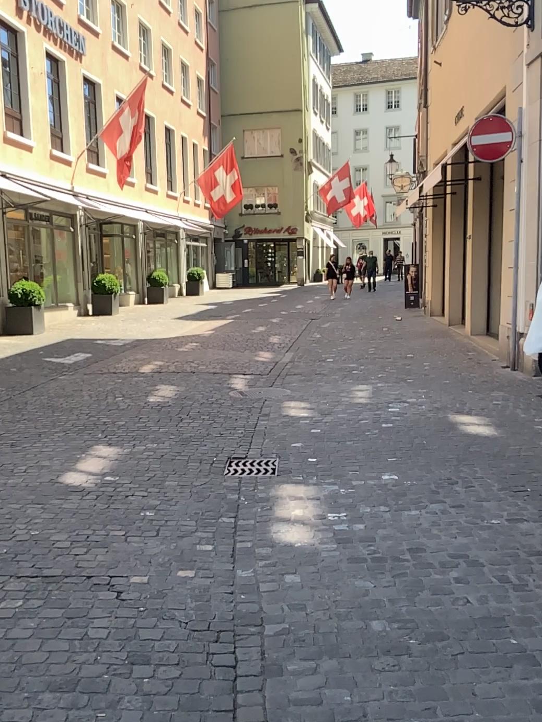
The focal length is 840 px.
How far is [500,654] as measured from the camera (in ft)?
9.62

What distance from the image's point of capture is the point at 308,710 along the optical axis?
8.58 feet

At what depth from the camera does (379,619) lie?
3.27 metres

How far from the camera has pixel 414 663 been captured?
9.52 ft

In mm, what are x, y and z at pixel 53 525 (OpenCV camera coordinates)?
(-1183, 899, 4480)

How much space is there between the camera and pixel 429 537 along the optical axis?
4.22 m

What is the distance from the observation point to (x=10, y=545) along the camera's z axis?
13.6 ft

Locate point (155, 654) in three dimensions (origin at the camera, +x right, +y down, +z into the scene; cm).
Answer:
(-42, 107, 298)

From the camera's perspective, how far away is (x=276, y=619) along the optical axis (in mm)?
3298

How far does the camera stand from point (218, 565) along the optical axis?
3.93m

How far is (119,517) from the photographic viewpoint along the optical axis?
15.3 feet
